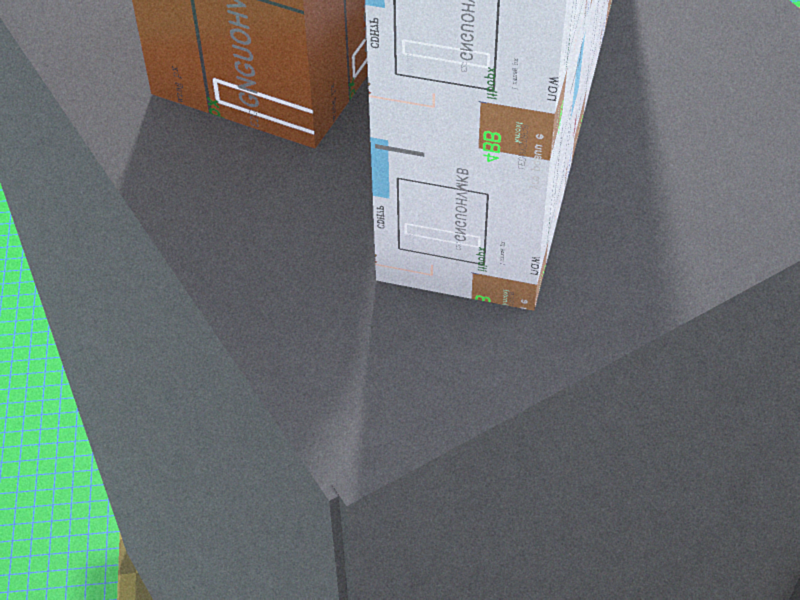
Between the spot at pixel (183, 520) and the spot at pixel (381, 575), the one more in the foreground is the spot at pixel (381, 575).
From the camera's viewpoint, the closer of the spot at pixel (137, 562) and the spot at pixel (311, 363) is the spot at pixel (311, 363).
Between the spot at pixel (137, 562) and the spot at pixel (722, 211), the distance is 0.750 m.
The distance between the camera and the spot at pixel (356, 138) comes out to 0.523 m.
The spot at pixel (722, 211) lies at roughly 0.498 m from the camera.
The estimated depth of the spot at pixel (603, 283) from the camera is 0.477 m.
